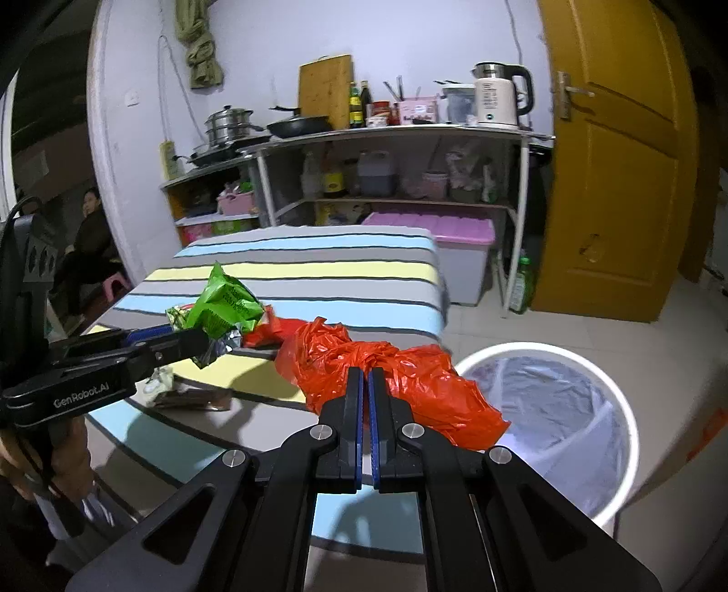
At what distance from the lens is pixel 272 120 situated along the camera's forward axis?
129.4 centimetres

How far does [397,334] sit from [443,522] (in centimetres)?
24.0

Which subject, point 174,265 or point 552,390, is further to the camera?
point 174,265

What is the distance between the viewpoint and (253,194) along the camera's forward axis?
1091mm

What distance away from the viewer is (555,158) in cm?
70.3

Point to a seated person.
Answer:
(88,236)

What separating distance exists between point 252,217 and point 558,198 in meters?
1.262

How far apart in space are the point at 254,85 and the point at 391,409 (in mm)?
1857

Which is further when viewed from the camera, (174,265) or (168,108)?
(168,108)

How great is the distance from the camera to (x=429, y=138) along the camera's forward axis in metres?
1.142

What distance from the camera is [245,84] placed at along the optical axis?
119.9 centimetres

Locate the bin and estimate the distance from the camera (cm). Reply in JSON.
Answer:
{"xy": [558, 409], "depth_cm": 29.6}

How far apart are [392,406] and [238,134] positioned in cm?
150.8

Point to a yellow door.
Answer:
(614, 182)

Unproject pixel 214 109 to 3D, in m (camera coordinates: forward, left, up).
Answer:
(1.324, 0.971, 1.299)

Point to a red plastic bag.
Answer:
[391,377]

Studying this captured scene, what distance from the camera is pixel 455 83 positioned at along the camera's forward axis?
0.802 m

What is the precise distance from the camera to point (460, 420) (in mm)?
112

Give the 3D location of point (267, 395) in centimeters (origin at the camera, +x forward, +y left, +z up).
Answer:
(23.2, 8.4, -8.1)

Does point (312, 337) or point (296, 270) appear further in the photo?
point (296, 270)

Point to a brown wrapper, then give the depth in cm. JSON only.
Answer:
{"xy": [190, 400], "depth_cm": 22.0}

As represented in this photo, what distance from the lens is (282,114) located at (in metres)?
1.260
